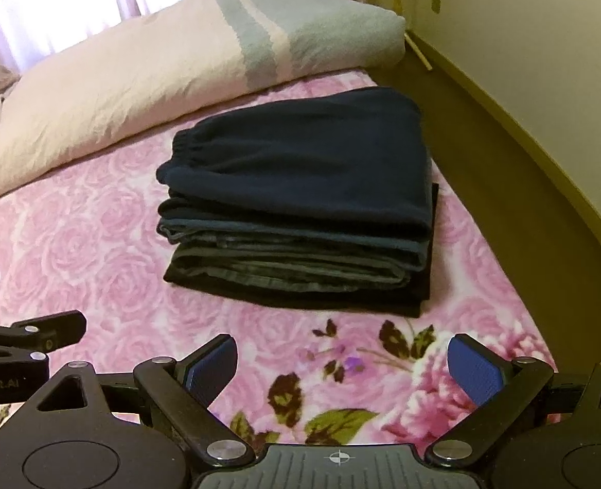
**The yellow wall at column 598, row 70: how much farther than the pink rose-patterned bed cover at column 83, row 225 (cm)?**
20.9 centimeters

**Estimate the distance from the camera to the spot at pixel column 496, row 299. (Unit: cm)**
44.9 centimeters

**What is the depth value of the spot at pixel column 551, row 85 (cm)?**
108.7 centimeters

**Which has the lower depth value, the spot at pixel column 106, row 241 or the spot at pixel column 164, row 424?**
the spot at pixel column 164, row 424

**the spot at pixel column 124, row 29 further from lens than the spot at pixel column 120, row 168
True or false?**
true

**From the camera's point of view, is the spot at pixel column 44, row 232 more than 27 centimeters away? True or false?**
true

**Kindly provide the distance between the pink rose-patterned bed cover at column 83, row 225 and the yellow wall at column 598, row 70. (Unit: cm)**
143.8 centimeters

